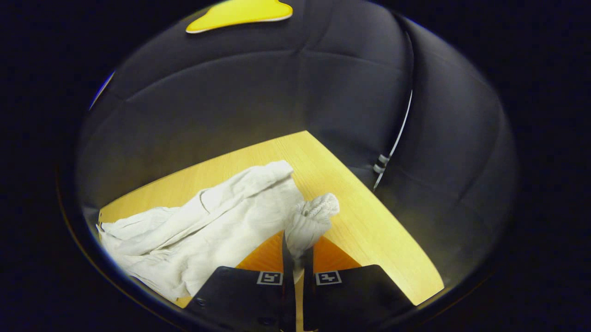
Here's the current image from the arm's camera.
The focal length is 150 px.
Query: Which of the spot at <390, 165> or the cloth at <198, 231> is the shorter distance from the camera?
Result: the cloth at <198, 231>
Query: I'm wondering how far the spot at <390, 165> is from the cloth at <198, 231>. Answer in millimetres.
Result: 492 millimeters
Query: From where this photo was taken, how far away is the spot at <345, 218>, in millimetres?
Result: 176 millimeters
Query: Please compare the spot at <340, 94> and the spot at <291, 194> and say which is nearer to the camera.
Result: the spot at <291, 194>
